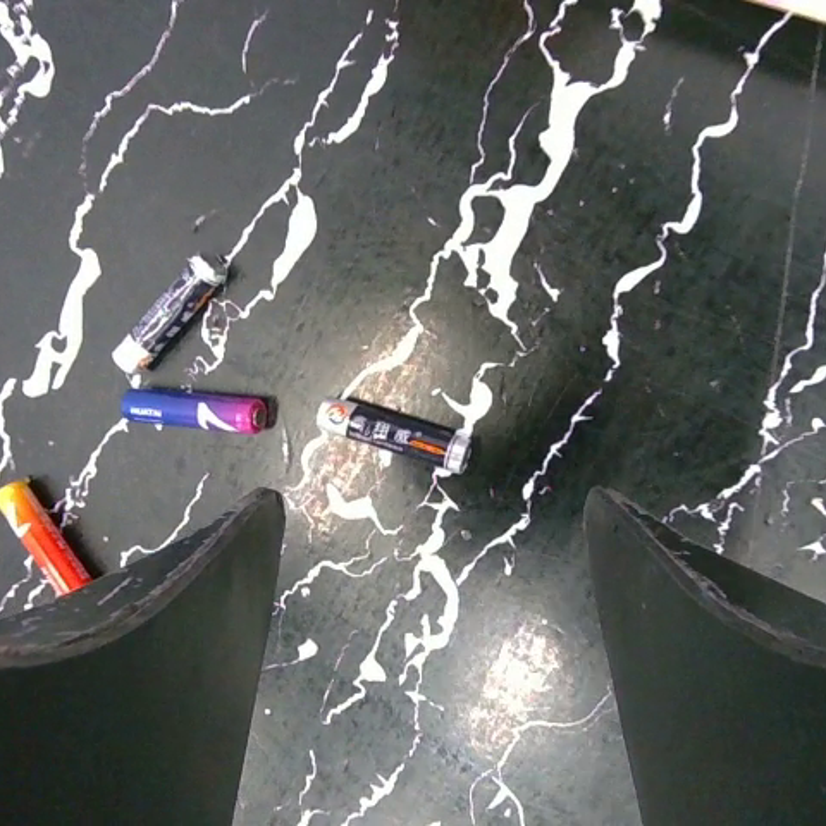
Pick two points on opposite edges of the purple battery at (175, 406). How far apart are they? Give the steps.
Real size ≈ 4.4 cm
Edge pixels: (123, 401), (267, 417)
Size in pixels = sqrt((267 - 123)^2 + (417 - 401)^2) = 145 px
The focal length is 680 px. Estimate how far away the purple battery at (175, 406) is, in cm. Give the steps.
Distance = focal length * real size / size in pixels = 680 * 4.4 / 145 = 20.6 cm
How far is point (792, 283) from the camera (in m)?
0.163
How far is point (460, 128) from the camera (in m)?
0.177
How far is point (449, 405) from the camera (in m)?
0.186
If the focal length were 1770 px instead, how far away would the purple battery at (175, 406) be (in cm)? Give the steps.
Distance = focal length * real size / size in pixels = 1770 * 4.4 / 145 = 53.7 cm
